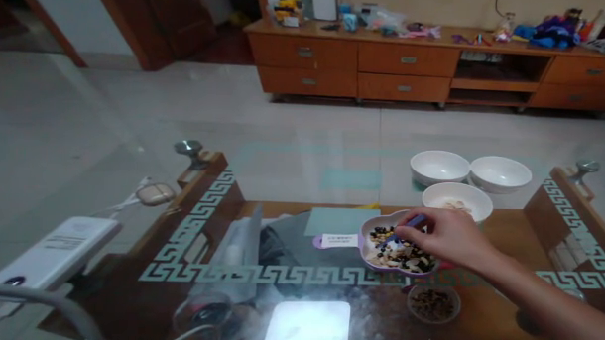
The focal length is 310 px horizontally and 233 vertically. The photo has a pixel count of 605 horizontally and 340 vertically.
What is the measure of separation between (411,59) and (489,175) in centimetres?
125.8

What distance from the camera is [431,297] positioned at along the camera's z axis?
65.6 centimetres

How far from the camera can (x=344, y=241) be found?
0.439 m

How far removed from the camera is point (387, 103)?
5.975ft

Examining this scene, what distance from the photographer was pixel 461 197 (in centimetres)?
49.6

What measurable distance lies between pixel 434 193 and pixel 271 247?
1.418 feet

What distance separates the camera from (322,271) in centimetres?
45.2

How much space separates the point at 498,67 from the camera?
6.089 feet

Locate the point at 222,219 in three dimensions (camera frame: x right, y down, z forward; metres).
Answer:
(-0.207, 0.183, 0.949)

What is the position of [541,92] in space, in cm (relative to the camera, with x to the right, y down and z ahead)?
(139.3, -63.2, 156.1)

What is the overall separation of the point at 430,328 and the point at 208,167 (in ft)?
2.332

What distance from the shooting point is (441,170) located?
1.865ft

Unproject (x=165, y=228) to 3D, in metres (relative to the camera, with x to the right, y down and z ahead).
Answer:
(-0.254, 0.158, 0.712)

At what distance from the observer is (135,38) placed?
2.452 metres

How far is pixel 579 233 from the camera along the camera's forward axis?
41.9 cm
